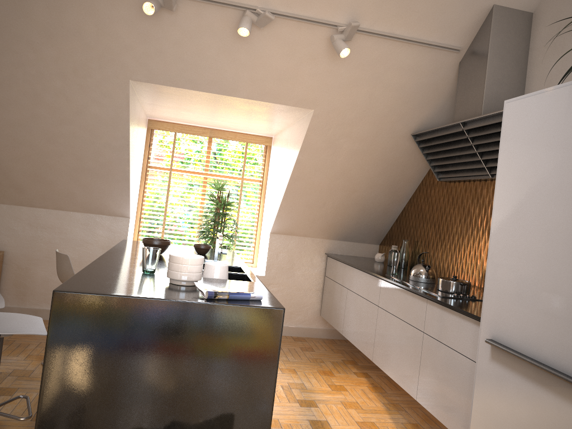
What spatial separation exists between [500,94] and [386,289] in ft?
5.36

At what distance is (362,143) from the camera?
435cm

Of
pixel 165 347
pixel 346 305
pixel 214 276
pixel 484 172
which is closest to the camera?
pixel 165 347

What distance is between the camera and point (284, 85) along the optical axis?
12.6ft

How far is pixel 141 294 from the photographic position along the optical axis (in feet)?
7.22

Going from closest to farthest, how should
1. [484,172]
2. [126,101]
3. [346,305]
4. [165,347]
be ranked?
[165,347] → [484,172] → [126,101] → [346,305]

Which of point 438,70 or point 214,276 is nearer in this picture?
point 214,276

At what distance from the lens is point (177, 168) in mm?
5667

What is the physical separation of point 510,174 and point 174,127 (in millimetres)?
4156

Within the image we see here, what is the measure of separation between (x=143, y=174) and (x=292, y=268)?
2.00 meters

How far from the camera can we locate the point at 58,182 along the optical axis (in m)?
4.59

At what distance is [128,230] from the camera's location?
503 cm

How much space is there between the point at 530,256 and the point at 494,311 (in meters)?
0.33

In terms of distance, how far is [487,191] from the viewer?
12.1 feet

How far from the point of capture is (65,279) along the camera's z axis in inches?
138

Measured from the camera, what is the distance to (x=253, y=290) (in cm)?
264

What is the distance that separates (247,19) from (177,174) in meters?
2.85

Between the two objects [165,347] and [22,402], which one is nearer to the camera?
[165,347]

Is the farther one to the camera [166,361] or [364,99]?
[364,99]

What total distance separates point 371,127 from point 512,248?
2218 mm

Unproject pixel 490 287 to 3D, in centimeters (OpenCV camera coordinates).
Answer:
(94, 43, 227)

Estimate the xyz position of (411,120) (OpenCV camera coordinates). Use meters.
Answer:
(1.06, -0.61, 4.16)

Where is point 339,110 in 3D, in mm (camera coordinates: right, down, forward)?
(437, -676, 4050)
